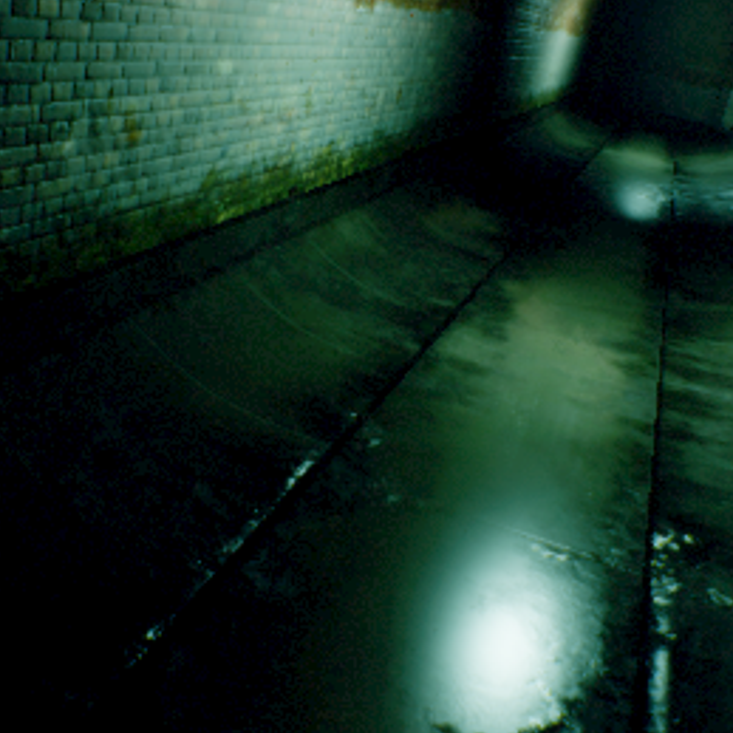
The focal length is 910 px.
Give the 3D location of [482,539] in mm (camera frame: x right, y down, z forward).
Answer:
(558, 820, 4468)

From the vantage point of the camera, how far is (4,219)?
400 cm

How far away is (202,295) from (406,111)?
495cm

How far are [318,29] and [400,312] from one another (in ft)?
7.32

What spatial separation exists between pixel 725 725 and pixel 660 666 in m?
0.32

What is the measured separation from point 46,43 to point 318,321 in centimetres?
281

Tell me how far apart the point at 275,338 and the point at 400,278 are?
2.12m

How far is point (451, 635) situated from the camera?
377 cm

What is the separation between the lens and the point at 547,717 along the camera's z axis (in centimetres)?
345

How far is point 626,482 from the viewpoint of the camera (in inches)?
209

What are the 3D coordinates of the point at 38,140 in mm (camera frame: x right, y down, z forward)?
(-1499, -1042, 4042)

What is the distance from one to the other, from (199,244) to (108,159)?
1140 millimetres

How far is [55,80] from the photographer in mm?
4015

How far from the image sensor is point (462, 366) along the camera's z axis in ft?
21.3

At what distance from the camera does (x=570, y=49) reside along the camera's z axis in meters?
21.9

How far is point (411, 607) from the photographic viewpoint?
12.7 ft

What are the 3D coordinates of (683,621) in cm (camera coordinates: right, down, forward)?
(134, 106, 393)

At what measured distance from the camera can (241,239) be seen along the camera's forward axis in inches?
248
